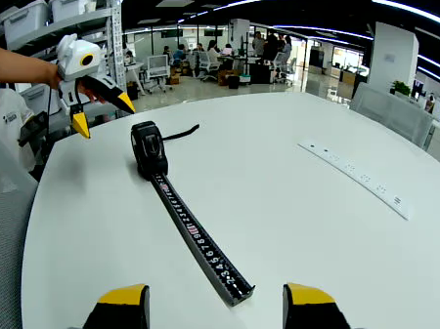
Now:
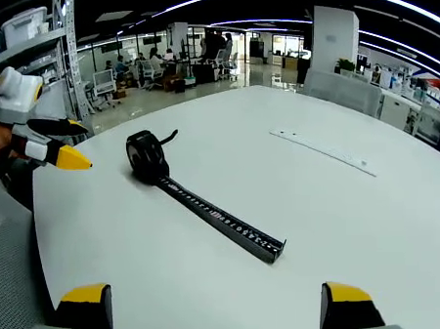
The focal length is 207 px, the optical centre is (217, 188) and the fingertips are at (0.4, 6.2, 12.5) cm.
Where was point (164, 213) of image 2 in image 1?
[147, 214]
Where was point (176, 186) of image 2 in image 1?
[168, 187]
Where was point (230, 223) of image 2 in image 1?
[203, 243]
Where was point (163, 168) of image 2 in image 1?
[161, 164]
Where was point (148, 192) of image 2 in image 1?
[140, 187]
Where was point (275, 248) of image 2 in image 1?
[240, 291]
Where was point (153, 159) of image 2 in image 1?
[148, 153]
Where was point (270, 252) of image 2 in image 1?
[232, 294]
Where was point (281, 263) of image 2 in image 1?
[243, 308]
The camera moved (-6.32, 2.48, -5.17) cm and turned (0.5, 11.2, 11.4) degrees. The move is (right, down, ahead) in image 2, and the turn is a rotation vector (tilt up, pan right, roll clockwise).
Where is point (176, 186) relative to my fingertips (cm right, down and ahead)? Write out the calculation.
Same point in image 1: (168, 187)
Lens distortion: small
With the camera's turn undone = (168, 187) rotated by (-0.5, -11.2, -11.4) degrees = (124, 203)
Parallax in x = 124 - 176 = -52 px
Pixels from centre = 124 - 217 = -93 px
Depth = (focal length * move right - pixels from centre * move ahead) / parallax = (207 * (-6.32) - (-93) * (-5.17)) / (-52) = (-1308.24 - 480.81) / (-52) = -1789.05 / (-52) = 34.4 cm
Right of the camera = (x - centre x) * depth / focal length = (176 - 217) * 34.4 / 207 = -6.8 cm
Down from the camera = (y - centre y) * depth / focal length = (186 - 188) * 34.4 / 207 = -0.3 cm
From the fingertips = (right, down, depth) - fingertips = (-6.8, -0.3, 34.4) - (0.4, 6.2, 12.5) = (-7.2, -6.5, 21.9) cm
Between the fingers? no
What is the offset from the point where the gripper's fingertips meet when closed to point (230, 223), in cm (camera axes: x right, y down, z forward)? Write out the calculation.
Same point in image 1: (203, 243)
Lens distortion: small
With the camera's turn undone = (203, 243) rotated by (-0.5, -11.2, -11.4) degrees = (173, 252)
Parallax in x = 173 - 230 = -57 px
Pixels from centre = 173 - 217 = -44 px
Depth = (focal length * move right - pixels from centre * move ahead) / parallax = (207 * (-6.32) - (-44) * (-5.17)) / (-57) = (-1308.24 - 227.48) / (-57) = -1535.72 / (-57) = 26.9 cm
Right of the camera = (x - centre x) * depth / focal length = (230 - 217) * 26.9 / 207 = 1.7 cm
Down from the camera = (y - centre y) * depth / focal length = (223 - 188) * 26.9 / 207 = 4.5 cm
From the fingertips = (right, down, depth) - fingertips = (1.7, 4.5, 26.9) - (0.4, 6.2, 12.5) = (1.3, -1.7, 14.4) cm
Between the fingers? no
